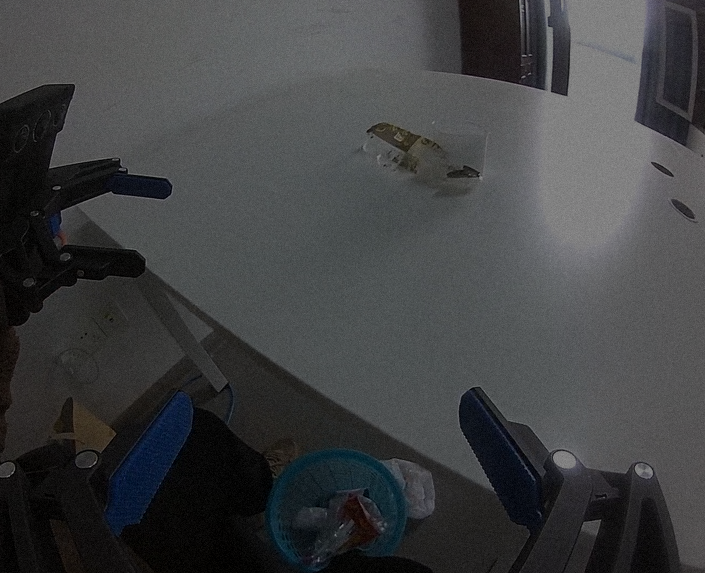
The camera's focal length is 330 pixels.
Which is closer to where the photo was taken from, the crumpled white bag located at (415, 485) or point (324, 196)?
point (324, 196)
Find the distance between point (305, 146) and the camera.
460 mm
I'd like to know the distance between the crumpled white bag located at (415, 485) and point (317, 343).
659 mm
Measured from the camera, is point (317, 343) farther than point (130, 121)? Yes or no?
no
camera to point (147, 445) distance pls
69 mm
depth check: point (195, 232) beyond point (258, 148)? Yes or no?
no
